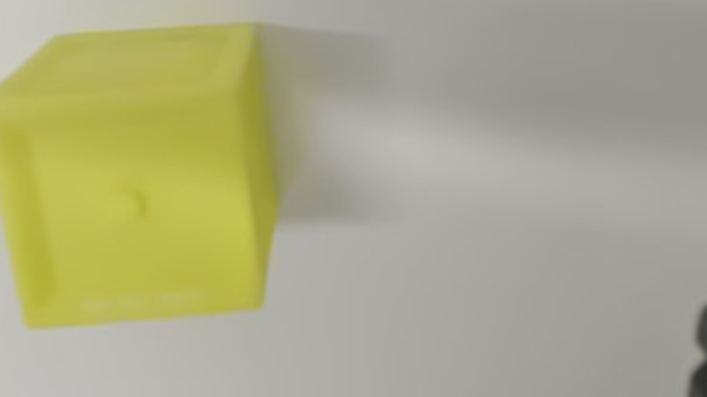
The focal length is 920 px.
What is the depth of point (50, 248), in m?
0.206
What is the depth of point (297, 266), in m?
0.262
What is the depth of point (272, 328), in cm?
26.8
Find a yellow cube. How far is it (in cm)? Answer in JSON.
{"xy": [126, 135], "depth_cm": 19.9}
